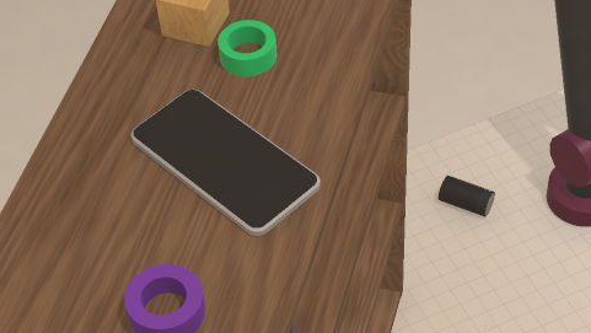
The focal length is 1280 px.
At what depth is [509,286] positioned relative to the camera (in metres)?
1.504

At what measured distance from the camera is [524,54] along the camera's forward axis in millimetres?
2732

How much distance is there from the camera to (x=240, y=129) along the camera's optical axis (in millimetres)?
990

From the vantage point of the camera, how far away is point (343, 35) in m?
1.066

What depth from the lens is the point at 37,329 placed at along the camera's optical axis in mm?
886

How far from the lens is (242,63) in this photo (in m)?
1.028

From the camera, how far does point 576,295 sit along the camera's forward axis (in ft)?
4.894

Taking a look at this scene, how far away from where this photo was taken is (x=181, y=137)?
3.241 ft

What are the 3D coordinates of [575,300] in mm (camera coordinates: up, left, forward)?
(-154, -323, 1487)

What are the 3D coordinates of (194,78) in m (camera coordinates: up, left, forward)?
(0.072, 0.082, 1.041)

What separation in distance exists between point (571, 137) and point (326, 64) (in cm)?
52.5

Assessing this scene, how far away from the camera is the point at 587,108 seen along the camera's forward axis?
144.7 cm

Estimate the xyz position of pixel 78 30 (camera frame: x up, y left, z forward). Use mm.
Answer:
(307, 489, 2851)
